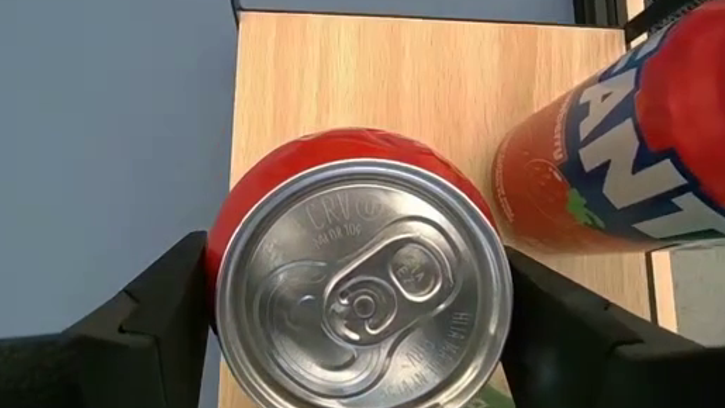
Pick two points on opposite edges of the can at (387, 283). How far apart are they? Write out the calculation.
Actual size: about 5.4 cm
Endpoints: (214, 283), (510, 283)
Apparent size = 510 - 214 = 296 px
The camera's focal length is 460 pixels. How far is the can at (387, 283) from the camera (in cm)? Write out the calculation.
Distance from the camera = focal length * actual size / apparent size = 460 * 5.4 / 296 = 8.4 cm
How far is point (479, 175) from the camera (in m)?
0.215
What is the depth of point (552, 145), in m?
0.163
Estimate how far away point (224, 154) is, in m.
0.261
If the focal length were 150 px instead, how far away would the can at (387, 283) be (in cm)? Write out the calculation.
Distance from the camera = focal length * actual size / apparent size = 150 * 5.4 / 296 = 2.7 cm
